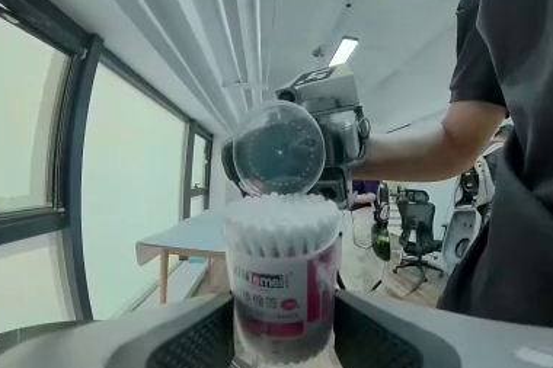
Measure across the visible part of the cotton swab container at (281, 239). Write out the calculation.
True size ~ 4.8 cm
Edge pixels: (230, 279), (335, 279)
Size in pixels = 335 - 230 = 105 px
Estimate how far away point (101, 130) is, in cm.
104.9
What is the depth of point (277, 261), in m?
0.085
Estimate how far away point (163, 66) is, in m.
1.169
